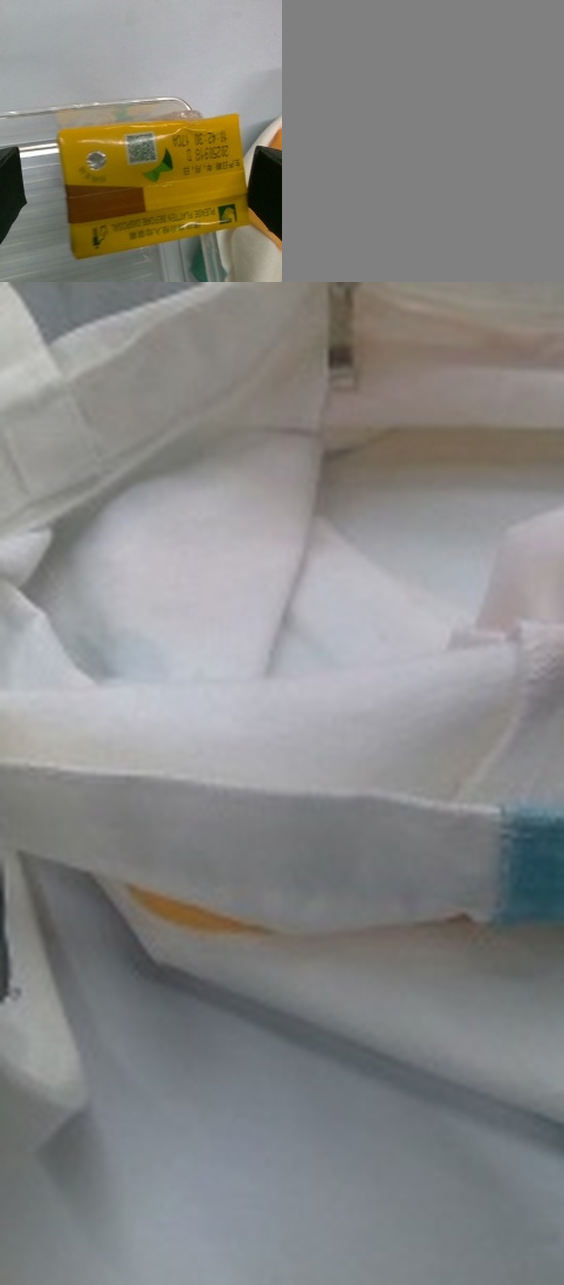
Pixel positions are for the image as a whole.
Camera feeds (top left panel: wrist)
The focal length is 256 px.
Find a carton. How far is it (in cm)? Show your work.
Position in the image: (154, 189)
Edges: (65, 193), (242, 175)
Size in pixels = sqrt((242 - 65)^2 + (193 - 175)^2) = 178 px
Real size ≈ 6.4 cm
Depth = focal length * real size / size in pixels = 256 * 6.4 / 178 = 9.2 cm
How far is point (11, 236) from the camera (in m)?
0.176
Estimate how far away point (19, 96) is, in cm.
18.7
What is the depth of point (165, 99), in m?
0.211
